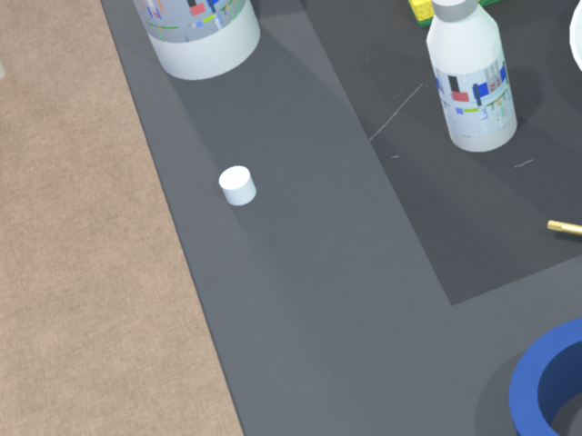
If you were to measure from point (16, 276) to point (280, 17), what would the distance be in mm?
882

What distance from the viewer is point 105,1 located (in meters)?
1.218

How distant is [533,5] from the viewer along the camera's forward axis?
1059mm

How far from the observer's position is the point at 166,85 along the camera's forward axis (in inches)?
43.80

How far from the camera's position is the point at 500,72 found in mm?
927

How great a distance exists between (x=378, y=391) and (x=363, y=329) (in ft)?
0.170

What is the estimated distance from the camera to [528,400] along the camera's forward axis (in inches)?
29.87

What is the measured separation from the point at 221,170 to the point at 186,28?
12.4 cm

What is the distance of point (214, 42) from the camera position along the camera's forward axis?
1082 millimetres

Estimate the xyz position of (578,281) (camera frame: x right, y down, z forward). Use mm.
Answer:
(184, 40, 866)

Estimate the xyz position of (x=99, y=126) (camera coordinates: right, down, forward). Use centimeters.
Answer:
(-29.2, -13.9, 206.8)

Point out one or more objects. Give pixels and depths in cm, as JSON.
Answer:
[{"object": "bottle", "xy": [471, 75], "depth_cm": 91.5}]

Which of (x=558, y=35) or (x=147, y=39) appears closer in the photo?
(x=558, y=35)

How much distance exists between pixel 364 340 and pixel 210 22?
1.049ft

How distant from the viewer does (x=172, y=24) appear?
106.7cm

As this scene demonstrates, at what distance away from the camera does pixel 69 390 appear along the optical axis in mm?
1726

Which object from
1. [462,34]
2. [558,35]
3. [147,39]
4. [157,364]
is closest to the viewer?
[462,34]

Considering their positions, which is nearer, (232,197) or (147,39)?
(232,197)
